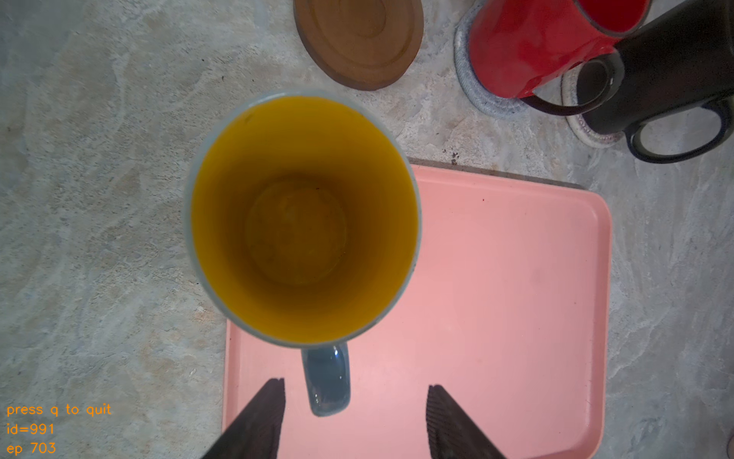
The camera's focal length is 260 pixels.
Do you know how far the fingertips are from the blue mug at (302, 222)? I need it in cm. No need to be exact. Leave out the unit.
13
